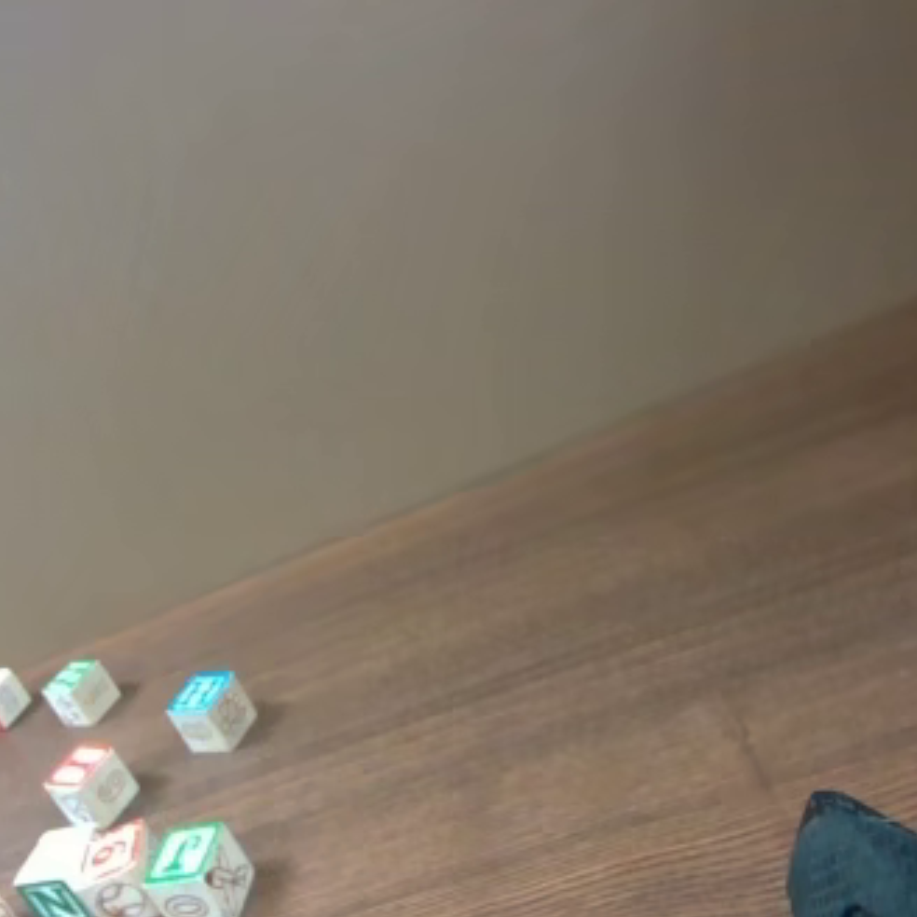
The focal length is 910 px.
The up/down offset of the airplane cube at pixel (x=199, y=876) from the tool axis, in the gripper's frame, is 209 mm down.
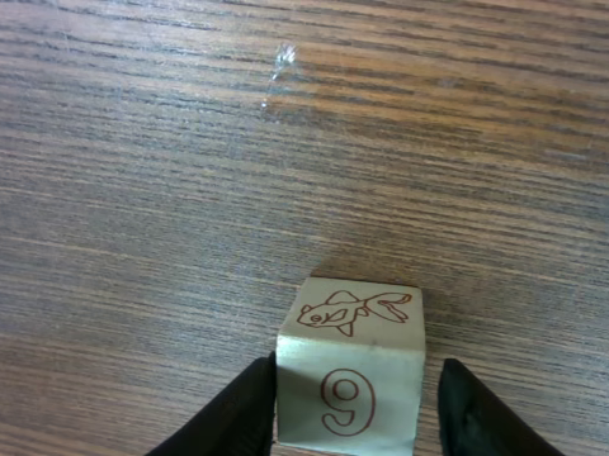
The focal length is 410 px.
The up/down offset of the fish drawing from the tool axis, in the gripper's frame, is 15 mm up.
